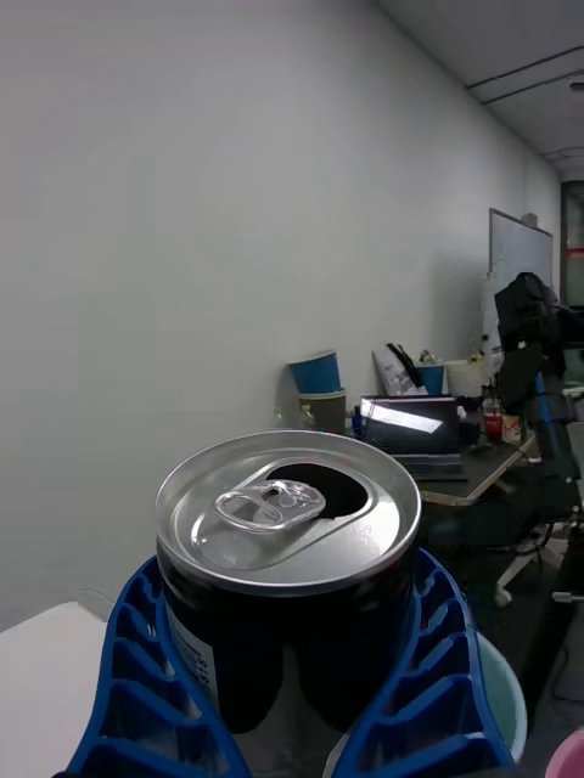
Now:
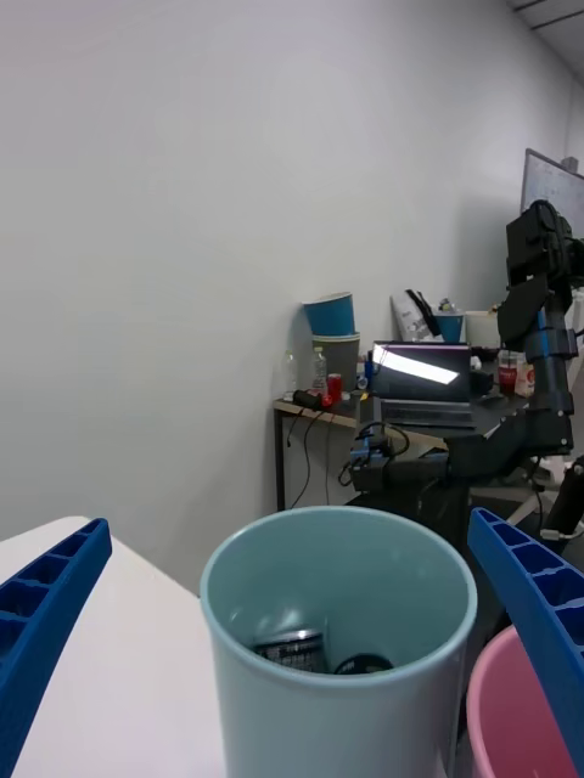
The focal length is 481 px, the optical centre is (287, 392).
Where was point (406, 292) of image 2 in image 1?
[387, 346]
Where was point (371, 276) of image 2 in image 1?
[353, 332]
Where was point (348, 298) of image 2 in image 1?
[332, 355]
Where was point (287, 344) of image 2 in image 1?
[275, 403]
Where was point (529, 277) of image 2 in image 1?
[522, 344]
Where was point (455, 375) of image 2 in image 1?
[442, 424]
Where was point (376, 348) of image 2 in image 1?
[364, 402]
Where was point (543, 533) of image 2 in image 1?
[555, 595]
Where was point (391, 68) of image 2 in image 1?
[359, 141]
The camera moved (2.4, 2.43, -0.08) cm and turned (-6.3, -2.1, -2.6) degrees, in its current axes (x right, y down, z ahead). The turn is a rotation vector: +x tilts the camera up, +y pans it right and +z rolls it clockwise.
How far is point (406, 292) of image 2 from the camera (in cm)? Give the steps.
In image 1: (387, 346)
Lens distortion: small
Without the rotation = (387, 346) rotated by (6.3, 2.1, 2.6) degrees = (411, 296)
Disparity in x = 411 - 406 = 5 px, too small to triangulate
Estimated depth ≈ 247.9 cm
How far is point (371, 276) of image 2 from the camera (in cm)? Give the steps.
In image 1: (353, 332)
Lens distortion: small
Without the rotation = (353, 332) rotated by (6.3, 2.1, 2.6) degrees = (377, 280)
Disparity in x = 377 - 371 = 6 px, too small to triangulate
Estimated depth ≈ 223.0 cm
